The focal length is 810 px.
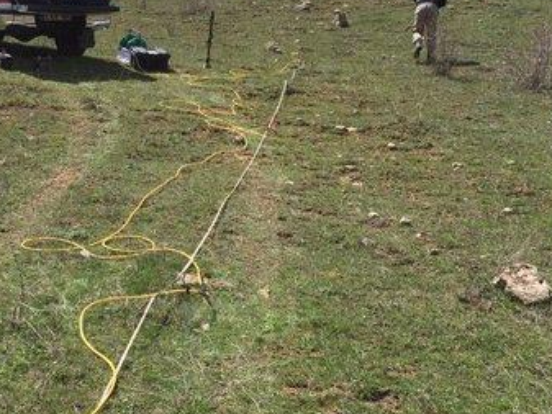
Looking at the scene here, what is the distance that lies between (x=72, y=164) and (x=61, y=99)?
255 centimetres

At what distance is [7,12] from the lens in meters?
10.6

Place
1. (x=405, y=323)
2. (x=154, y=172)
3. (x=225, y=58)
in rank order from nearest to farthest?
(x=405, y=323) < (x=154, y=172) < (x=225, y=58)

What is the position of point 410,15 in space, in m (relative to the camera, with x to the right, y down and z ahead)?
(2.94, -4.22, 18.15)

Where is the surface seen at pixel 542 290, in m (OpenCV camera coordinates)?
(1.62, 0.51, 5.04)

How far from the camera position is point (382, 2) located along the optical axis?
19.9 m

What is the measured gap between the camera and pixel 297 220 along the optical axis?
6.28 meters

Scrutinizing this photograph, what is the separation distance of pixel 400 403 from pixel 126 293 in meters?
1.69

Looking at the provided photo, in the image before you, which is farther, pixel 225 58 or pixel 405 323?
pixel 225 58

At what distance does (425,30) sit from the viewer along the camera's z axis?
1426cm

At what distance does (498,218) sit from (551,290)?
1593 millimetres

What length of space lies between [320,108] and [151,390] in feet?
23.6

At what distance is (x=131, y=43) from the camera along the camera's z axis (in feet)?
41.1

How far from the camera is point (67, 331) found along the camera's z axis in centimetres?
410

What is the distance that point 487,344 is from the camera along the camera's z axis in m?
4.51

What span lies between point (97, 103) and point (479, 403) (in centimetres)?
659

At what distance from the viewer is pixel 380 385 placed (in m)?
3.96

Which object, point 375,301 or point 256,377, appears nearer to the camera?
point 256,377

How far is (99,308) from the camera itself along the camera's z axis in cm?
440

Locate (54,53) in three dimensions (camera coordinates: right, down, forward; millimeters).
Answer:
(-3503, -2439, 12681)

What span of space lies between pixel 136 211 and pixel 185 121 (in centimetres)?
327

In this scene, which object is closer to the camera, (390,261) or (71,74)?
(390,261)

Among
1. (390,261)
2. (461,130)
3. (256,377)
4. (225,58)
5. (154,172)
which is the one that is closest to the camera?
(256,377)
